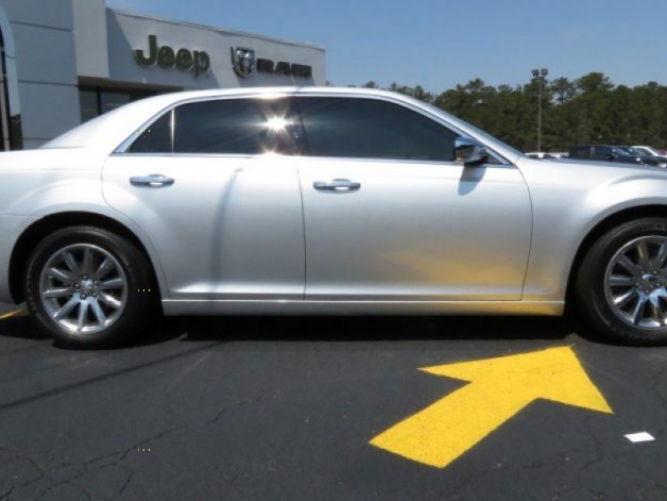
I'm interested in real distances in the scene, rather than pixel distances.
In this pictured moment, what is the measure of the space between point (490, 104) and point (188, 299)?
71.2 metres

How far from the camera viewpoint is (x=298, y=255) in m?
4.03

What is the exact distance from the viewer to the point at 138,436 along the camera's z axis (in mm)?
3053

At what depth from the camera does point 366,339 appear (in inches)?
172

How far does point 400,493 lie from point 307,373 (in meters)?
1.33

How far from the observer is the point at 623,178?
13.1 ft

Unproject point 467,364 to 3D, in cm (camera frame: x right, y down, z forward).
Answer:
(79, 67, 387)

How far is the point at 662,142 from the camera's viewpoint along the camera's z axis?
49.5 m

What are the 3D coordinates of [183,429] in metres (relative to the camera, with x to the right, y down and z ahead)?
(-0.70, 0.84, 3.12)

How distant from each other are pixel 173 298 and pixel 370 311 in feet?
4.06

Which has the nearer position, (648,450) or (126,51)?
(648,450)

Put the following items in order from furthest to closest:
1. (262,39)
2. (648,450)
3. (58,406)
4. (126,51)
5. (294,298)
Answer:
(262,39), (126,51), (294,298), (58,406), (648,450)

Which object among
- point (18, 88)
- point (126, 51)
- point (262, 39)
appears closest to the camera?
point (18, 88)

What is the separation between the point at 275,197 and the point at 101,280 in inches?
48.9

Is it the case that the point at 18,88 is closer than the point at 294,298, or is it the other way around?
the point at 294,298

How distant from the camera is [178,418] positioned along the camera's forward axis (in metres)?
3.24

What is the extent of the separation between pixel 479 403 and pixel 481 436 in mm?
358

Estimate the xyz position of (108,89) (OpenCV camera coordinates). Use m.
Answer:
(-6.88, -4.92, 20.24)

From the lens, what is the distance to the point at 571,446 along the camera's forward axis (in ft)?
9.37

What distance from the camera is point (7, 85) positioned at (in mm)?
14576

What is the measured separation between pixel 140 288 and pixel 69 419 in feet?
3.50

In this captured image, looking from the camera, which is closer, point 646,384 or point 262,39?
point 646,384

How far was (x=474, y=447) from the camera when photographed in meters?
2.89
